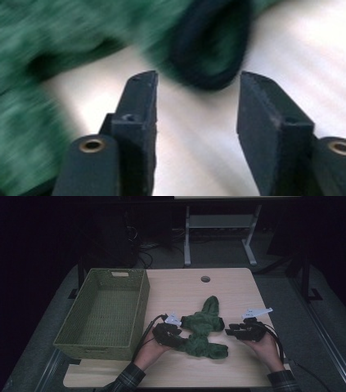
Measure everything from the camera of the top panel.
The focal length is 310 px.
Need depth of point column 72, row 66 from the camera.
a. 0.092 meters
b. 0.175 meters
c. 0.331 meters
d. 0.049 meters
b

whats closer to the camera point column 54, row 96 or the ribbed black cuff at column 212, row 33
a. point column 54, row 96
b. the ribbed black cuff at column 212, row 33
b

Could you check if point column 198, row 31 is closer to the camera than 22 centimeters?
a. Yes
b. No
a

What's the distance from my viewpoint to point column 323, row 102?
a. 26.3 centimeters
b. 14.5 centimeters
b

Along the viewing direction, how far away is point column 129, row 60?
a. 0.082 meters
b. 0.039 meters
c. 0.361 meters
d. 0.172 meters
d

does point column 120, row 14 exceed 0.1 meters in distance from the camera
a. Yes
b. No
a

